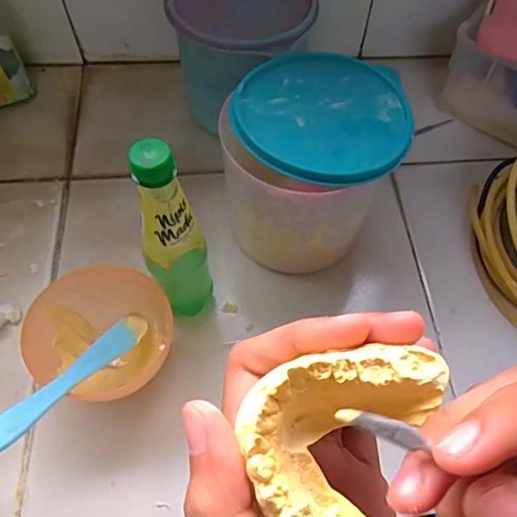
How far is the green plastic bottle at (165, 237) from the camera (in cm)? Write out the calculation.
Opposite edges: (152, 138), (187, 316)
Actual span ≈ 15.7 cm
Span in pixels = √((187 − 152)² + (316 − 138)²) = 181 px
Focal length ≈ 490 px
Distance = focal length × actual span ÷ span in pixels = 490 × 15.7 ÷ 181 = 42.5 cm
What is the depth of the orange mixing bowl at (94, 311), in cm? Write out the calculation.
Opposite edges: (20, 334), (173, 334)
Actual span ≈ 13.8 cm
Span in pixels = 173 − 20 = 153 px
Distance = focal length × actual span ÷ span in pixels = 490 × 13.8 ÷ 153 = 44.2 cm
